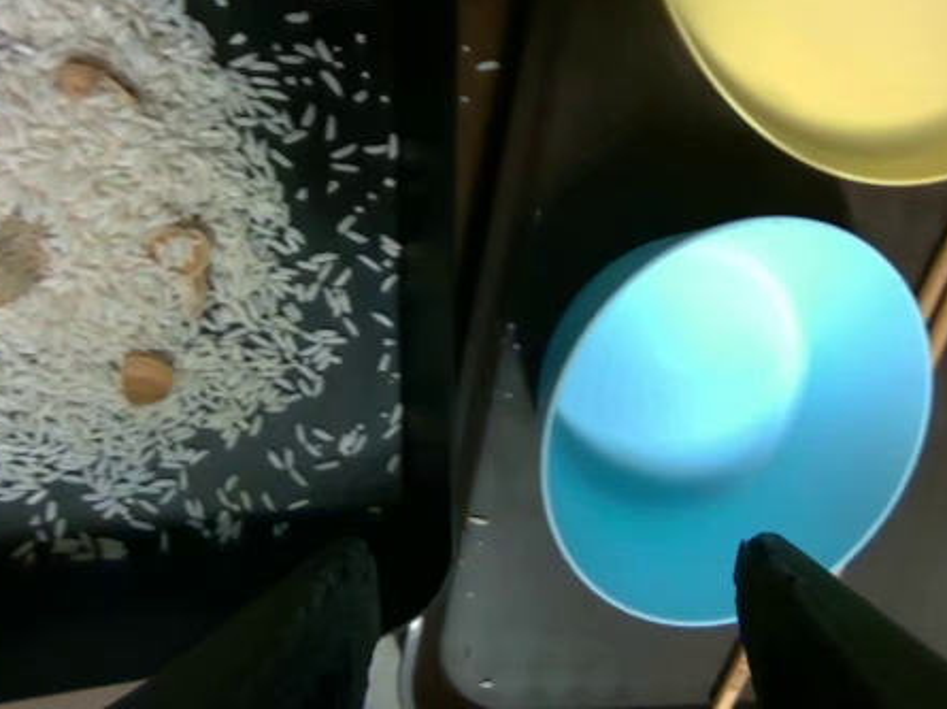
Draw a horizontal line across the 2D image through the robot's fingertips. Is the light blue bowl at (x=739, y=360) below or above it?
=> above
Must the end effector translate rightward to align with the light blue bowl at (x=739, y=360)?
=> yep
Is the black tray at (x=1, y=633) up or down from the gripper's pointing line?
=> down
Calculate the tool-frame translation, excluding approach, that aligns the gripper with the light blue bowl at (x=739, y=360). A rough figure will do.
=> 64 mm right, 41 mm down
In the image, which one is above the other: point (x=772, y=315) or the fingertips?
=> point (x=772, y=315)
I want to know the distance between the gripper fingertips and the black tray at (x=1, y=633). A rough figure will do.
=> approx. 161 mm
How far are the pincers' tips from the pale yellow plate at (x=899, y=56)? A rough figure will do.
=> approx. 209 mm
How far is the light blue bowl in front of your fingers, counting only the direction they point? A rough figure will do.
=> approx. 135 mm
